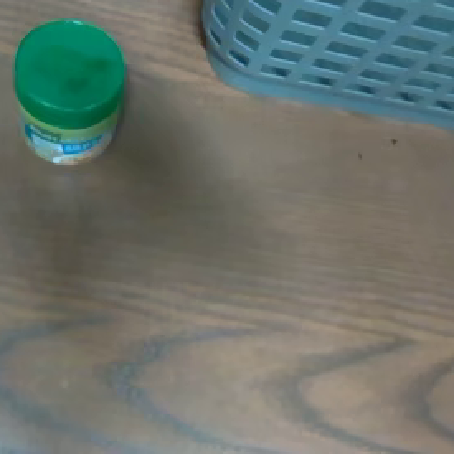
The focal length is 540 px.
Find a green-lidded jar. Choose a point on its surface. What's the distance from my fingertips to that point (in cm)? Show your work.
Where the fingertips would meet: at (194, 347), depth ~ 9.5 cm
Green-lidded jar: at (70, 68), depth ~ 32.0 cm
Ahead = object depth - fingertip depth = 32.0 - 9.5 = 22.5 cm
Right of the fingertips ~ -7.6 cm
Down from the fingertips ~ -8.7 cm
Total distance = sqrt(ahead**2 + right**2 + down**2) = sqrt(22.5**2 + (-7.6)**2 + (-8.7)**2) = 25.3 cm
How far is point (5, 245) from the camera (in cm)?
34.9
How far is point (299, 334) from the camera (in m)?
0.371
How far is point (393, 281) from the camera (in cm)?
40.4
